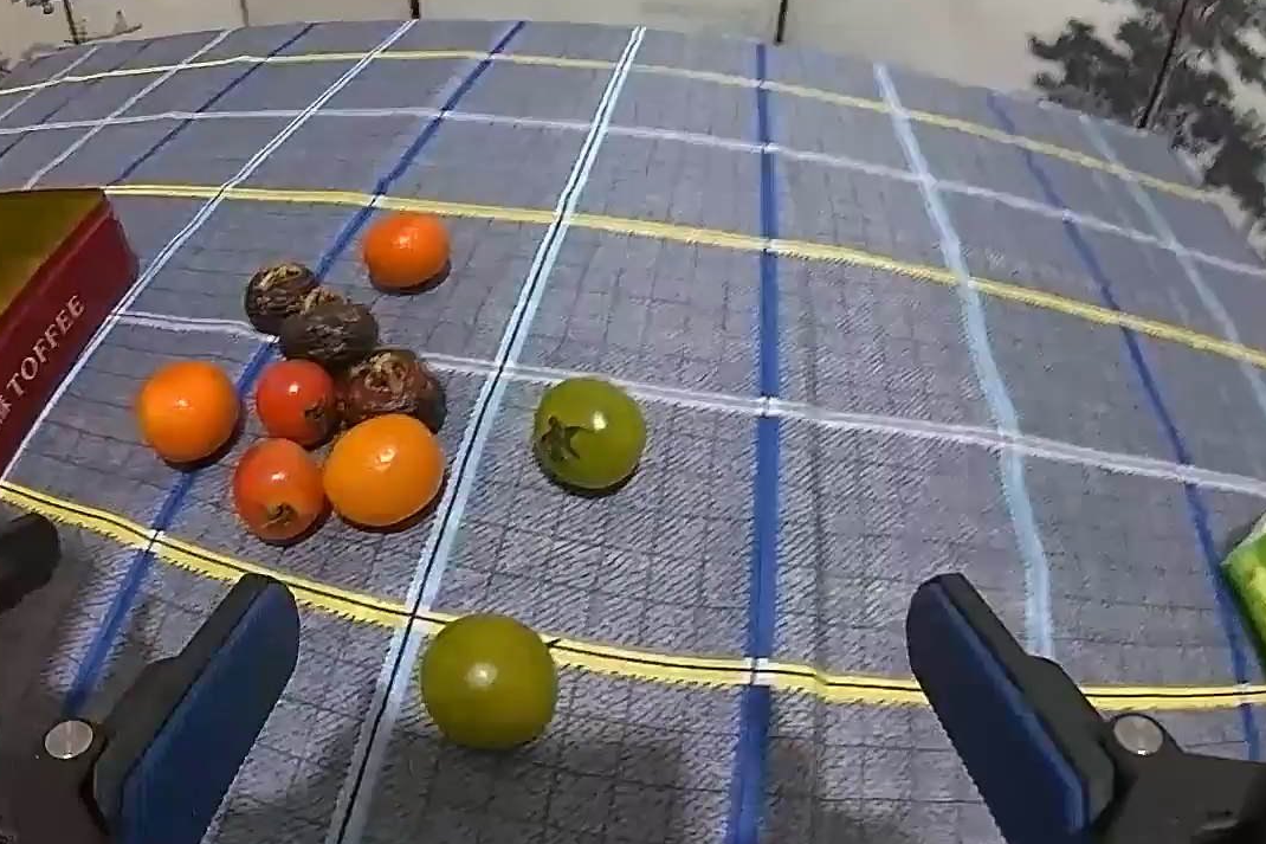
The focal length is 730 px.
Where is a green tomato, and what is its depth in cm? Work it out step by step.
Pixel: (592, 435)
Opposite edges: (533, 433), (645, 433)
Apparent span = 645 - 533 = 112 px
Real span ~ 3.6 cm
Depth = focal length * real span / apparent span = 730 * 3.6 / 112 = 23.5 cm
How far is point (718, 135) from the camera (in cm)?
43.6
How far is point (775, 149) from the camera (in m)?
0.427
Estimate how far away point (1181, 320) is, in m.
0.331
